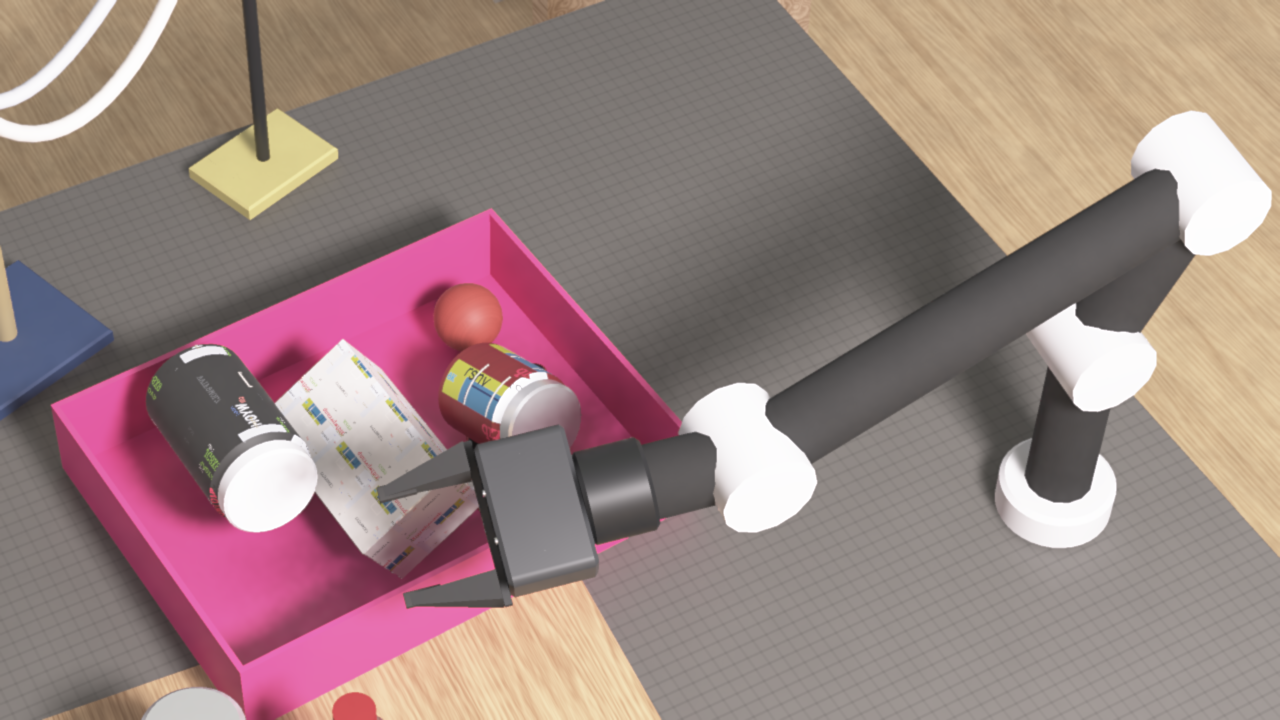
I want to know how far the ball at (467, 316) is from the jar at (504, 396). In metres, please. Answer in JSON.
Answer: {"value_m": 0.14}
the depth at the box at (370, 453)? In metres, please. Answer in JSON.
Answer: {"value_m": 2.11}
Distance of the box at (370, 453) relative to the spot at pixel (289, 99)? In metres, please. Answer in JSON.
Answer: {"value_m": 1.73}
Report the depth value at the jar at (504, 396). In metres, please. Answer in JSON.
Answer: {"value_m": 2.13}
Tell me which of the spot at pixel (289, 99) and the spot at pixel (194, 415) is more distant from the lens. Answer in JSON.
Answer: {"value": "spot at pixel (289, 99)"}
